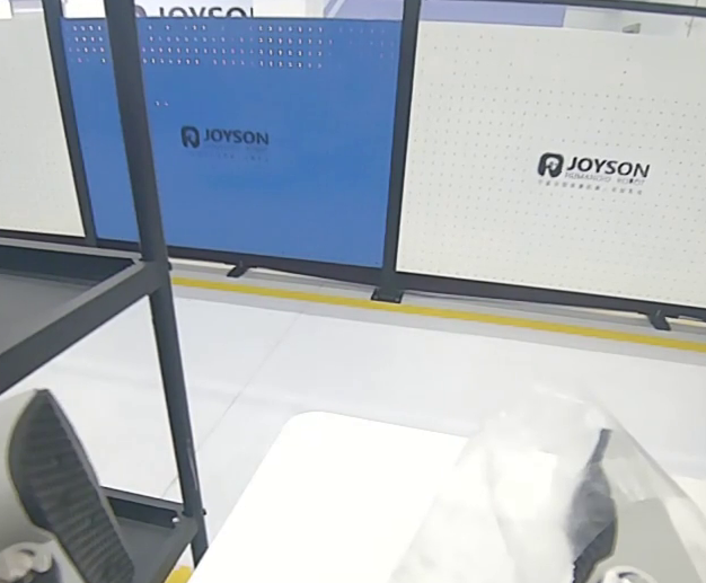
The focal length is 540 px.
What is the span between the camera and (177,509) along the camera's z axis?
65.2 cm

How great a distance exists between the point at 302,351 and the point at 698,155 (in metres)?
1.627

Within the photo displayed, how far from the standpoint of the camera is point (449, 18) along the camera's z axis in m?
2.161

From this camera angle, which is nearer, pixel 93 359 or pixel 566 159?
pixel 93 359

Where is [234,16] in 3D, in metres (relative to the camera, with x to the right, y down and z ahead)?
(-0.459, -1.036, 2.266)

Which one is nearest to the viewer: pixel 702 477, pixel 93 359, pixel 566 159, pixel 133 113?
pixel 133 113

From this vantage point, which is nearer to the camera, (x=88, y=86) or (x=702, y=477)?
(x=702, y=477)

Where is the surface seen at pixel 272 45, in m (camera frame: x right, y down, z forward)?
(-0.314, -0.930, 2.275)

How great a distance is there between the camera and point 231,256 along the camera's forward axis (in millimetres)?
2588

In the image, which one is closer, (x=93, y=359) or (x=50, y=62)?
(x=93, y=359)

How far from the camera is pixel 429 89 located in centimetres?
223.8

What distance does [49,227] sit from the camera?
8.738 ft

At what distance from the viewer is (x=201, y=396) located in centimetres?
166.0

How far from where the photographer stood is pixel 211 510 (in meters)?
1.193

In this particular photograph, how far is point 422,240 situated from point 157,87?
50.33 inches

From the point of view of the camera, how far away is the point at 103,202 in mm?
2573

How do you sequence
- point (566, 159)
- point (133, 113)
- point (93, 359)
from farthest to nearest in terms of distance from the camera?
point (566, 159)
point (93, 359)
point (133, 113)

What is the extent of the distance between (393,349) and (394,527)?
1.681 m

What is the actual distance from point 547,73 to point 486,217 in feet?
1.765

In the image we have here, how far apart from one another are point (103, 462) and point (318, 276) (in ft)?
4.672

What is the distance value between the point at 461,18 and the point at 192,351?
1.532m

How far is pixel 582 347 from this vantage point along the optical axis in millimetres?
2155

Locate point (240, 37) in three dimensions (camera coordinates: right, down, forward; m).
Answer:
(-0.438, -0.967, 2.284)
